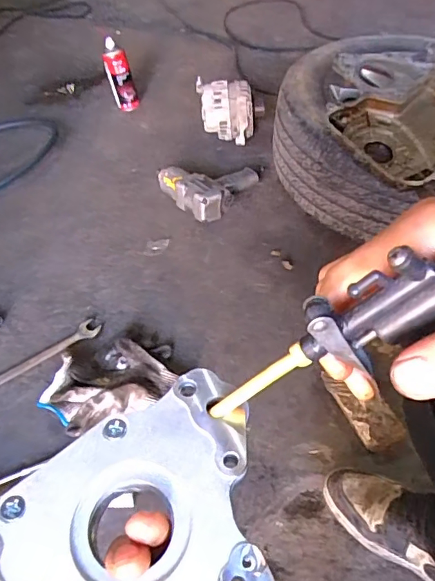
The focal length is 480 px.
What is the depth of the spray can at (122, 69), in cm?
134.6
